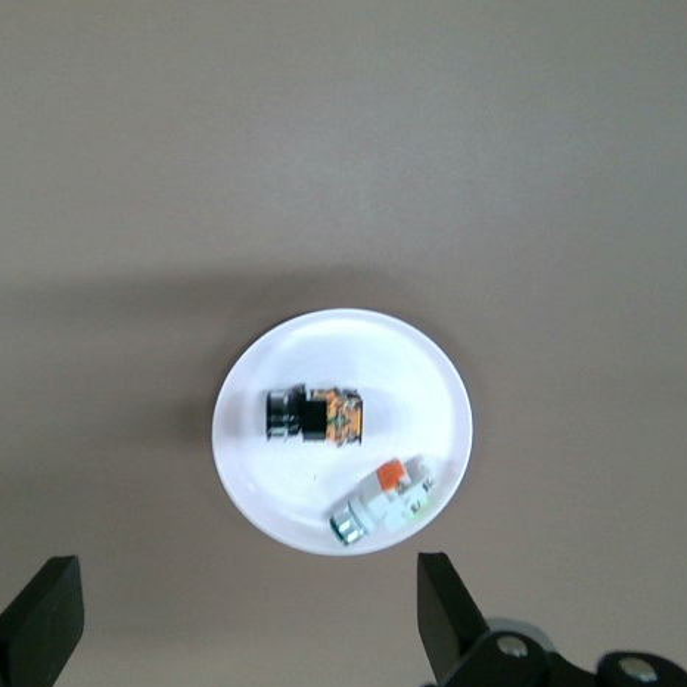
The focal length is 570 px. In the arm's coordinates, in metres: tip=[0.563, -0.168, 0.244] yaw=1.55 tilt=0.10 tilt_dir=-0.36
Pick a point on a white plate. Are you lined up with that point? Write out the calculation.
White plate: pixel (288, 485)
Going straight down, the gripper lands at: (279, 366)
Offset right in the image ~ 0.005 m
Offset up in the image ~ -0.093 m
Image right, in the arm's axes = (cos(yaw), sin(yaw)) = (cos(1.55), sin(1.55)) = (0.021, 1.000)
Image up, in the arm's axes = (-sin(yaw), cos(yaw)) = (-1.000, 0.021)
Move = offset right * image right + offset up * image up = 0.005 * (0.021, 1.000) + (-0.093) * (-1.000, 0.021) = (0.093, 0.003) m
Target = tip + move = (0.563, -0.168) + (0.093, 0.003) = (0.656, -0.165) m
Distance to move = sqrt(0.093**2 + 0.003**2) = 0.093 m
Lined up (within 0.02 m)? 0.093 >= 0.02, so no
